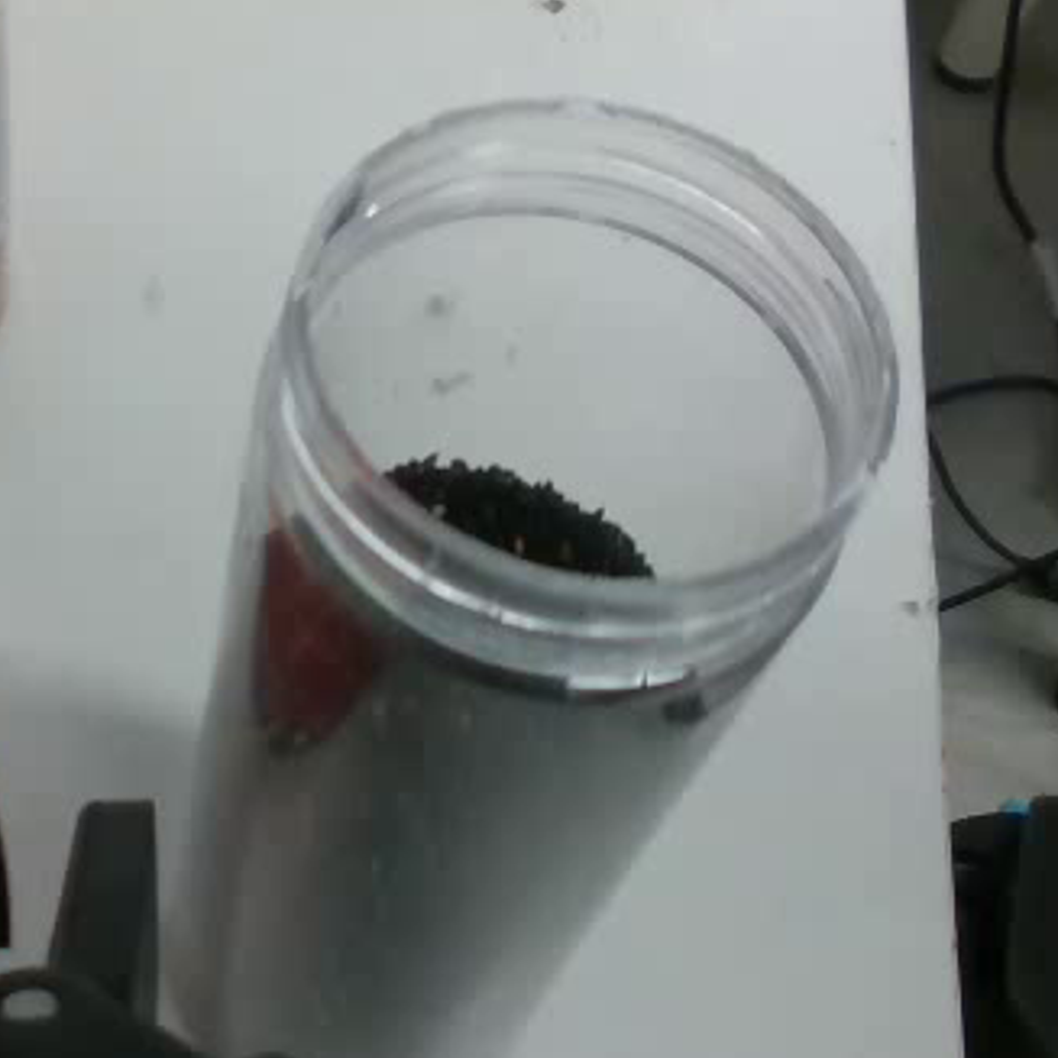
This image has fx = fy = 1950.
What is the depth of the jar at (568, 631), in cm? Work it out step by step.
True size ≈ 5.8 cm
Endpoints: (239, 510), (749, 698)
Size in the image = √((749 - 239)² + (698 - 510)²) = 544 px
Distance = focal length · true size / size in the image = 1950 · 5.8 / 544 = 20.8 cm
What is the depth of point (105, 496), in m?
0.389
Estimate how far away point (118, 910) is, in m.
0.160
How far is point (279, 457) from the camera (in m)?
0.200
